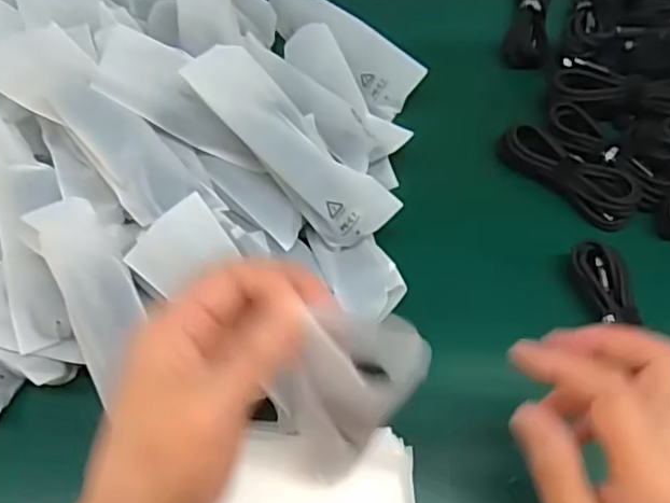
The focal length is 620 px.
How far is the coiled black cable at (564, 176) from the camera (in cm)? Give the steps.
Opposite edges: (507, 129), (632, 215)
Actual size ≈ 11.1 cm
Size in pixels = sqrt((632 - 507)^2 + (215 - 129)^2) = 152 px
Distance = focal length * actual size / size in pixels = 620 * 11.1 / 152 = 45.3 cm
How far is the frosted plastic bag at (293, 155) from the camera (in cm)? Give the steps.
Opposite edges: (197, 56), (373, 233)
Actual size ≈ 16.2 cm
Size in pixels = sqrt((373 - 197)^2 + (233 - 56)^2) = 250 px
Distance = focal length * actual size / size in pixels = 620 * 16.2 / 250 = 40.2 cm
